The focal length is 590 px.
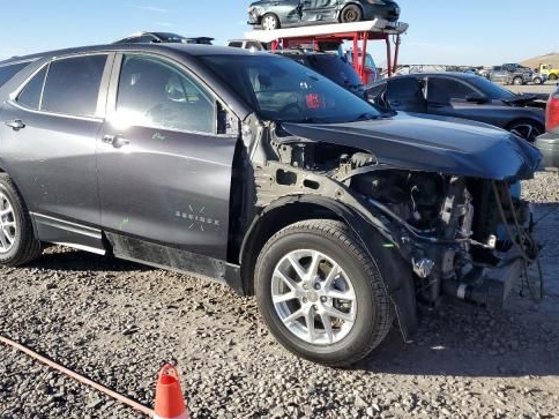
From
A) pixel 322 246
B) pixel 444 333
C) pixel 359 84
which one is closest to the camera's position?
pixel 322 246

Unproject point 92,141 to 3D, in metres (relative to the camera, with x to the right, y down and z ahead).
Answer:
(-1.27, -0.46, 3.93)

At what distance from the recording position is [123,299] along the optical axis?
13.5 feet

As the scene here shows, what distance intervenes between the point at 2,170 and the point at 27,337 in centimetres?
169

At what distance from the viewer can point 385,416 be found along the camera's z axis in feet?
9.18

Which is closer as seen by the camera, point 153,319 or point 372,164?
point 372,164

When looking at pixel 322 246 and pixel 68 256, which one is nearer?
pixel 322 246

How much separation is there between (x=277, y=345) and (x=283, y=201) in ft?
2.86

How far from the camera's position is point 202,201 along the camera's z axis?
11.4 ft

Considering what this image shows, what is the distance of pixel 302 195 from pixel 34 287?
2.32m

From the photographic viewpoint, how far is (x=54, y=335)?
355 centimetres

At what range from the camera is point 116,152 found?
381 cm

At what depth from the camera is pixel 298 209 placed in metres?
3.31

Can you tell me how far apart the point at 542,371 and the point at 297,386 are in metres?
1.32

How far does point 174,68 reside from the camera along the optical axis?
12.4 ft

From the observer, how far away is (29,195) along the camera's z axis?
14.3ft

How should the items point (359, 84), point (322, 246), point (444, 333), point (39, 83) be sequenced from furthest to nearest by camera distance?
point (359, 84), point (39, 83), point (444, 333), point (322, 246)

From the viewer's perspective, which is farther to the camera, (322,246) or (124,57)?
(124,57)

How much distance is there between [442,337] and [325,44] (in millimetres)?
13796

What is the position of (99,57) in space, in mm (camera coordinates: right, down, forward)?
(-1292, -1096, 4143)

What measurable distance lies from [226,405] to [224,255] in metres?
0.93

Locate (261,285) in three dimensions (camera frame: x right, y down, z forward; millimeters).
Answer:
(-102, 426, 3323)

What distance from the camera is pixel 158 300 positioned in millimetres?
4089
